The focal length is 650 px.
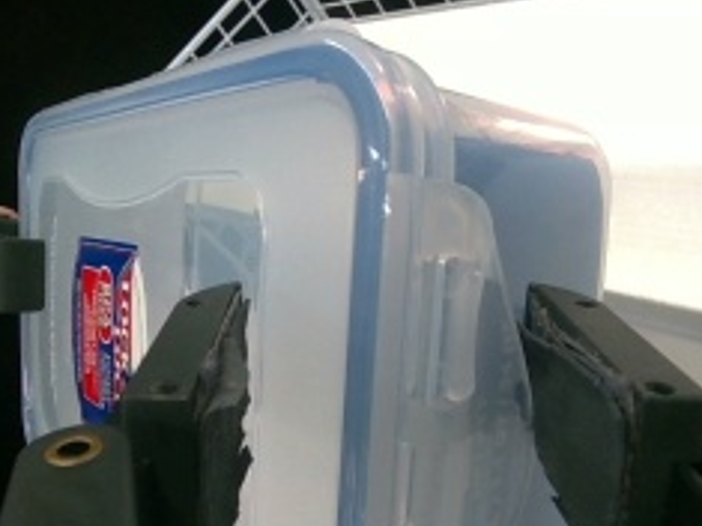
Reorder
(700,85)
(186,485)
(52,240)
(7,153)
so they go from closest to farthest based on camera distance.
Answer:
(186,485) → (52,240) → (700,85) → (7,153)

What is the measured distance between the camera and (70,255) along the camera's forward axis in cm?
20.6

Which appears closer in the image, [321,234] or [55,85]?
[321,234]

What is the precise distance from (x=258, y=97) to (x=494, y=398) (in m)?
0.06

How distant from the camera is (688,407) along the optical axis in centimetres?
7.6

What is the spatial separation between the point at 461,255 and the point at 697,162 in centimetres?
39.1

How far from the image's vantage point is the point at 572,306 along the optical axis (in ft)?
0.34

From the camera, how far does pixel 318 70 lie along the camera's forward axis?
91 millimetres

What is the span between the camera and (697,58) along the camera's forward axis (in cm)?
43.6

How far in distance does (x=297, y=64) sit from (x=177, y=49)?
130.6cm

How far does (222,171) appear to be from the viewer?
12.6 centimetres

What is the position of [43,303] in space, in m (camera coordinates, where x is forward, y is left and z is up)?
(0.206, 0.100, -0.013)

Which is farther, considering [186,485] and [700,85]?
[700,85]

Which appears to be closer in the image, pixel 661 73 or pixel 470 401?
pixel 470 401

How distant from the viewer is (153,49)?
1261 mm

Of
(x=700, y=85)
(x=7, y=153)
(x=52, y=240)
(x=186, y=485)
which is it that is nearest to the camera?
(x=186, y=485)

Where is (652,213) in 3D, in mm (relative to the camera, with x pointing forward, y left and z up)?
(421, -192, 31)

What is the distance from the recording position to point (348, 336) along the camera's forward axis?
86 millimetres

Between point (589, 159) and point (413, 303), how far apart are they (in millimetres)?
74

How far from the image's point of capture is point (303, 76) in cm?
9.3

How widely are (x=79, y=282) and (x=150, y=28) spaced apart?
46.34 inches

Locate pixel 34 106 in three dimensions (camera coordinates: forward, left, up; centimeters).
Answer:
(112.7, 55.4, 27.3)

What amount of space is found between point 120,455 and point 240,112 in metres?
0.07
